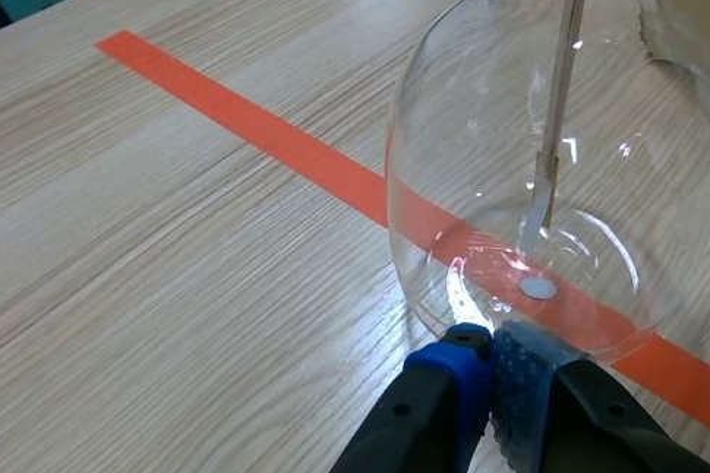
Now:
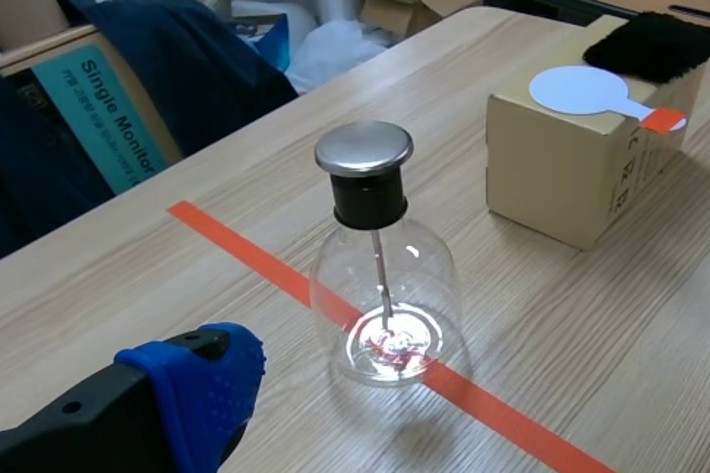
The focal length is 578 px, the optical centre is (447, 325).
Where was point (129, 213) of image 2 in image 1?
[30, 49]
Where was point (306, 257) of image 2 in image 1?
[342, 119]
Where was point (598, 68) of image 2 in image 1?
out of view
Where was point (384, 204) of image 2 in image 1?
out of view
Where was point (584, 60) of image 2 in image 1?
out of view
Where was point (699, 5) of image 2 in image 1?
out of view
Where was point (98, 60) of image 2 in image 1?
out of view
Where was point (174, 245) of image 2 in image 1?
[107, 100]
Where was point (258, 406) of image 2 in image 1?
[269, 407]
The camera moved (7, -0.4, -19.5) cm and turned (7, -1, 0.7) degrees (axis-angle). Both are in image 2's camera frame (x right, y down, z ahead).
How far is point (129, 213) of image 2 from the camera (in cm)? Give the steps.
Same point in image 1: (30, 49)
Lens distortion: small
Corrected for the turn = (30, 49) rotated by (-7, 1, -0.7) degrees = (62, 139)
Disparity in y = 139 - 213 = -74 px
Pixels from centre = 139 - 325 = -186 px
Depth = (focal length * move down - pixels from centre * move ahead) / disparity = (578 * (-0.4) - (-186) * (-19.5)) / (-74) = (-231.2 - 3627) / (-74) = -3858.2 / (-74) = 52.1 cm
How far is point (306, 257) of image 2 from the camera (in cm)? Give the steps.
Same point in image 1: (342, 119)
Lens distortion: small
Corrected for the turn = (342, 119) rotated by (-7, 1, -0.7) degrees = (354, 197)
Disparity in y = 197 - 257 = -60 px
Pixels from centre = 197 - 325 = -128 px
Depth = (focal length * move down - pixels from centre * move ahead) / disparity = (578 * (-0.4) - (-128) * (-19.5)) / (-60) = (-231.2 - 2496) / (-60) = -2727.2 / (-60) = 45.5 cm
